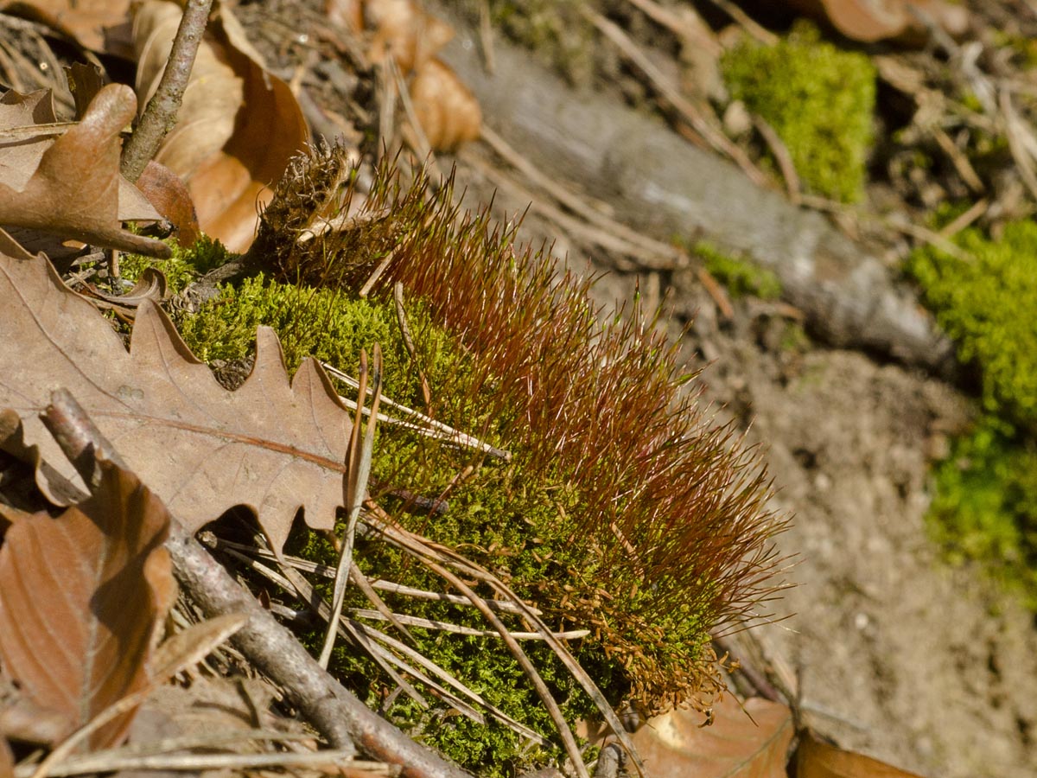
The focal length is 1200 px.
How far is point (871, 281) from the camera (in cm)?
34.1
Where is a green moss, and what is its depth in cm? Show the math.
Pixel: (566, 430)
Opposite edges: (291, 170), (701, 694)
Apparent size = √((701 - 291)² + (694 - 170)²) = 665 px
Real size ≈ 10.4 cm
Distance = focal length × real size / apparent size = 1200 × 10.4 / 665 = 18.8 cm
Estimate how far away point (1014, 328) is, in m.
0.337
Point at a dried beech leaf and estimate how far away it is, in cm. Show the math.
Pixel: (444, 107)
Opposite edges: (424, 63), (461, 143)
Apparent size = √((461 - 424)² + (143 - 63)²) = 88 px
Real size ≈ 2.2 cm
Distance = focal length × real size / apparent size = 1200 × 2.2 / 88 = 30.0 cm
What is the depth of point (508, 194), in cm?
31.2
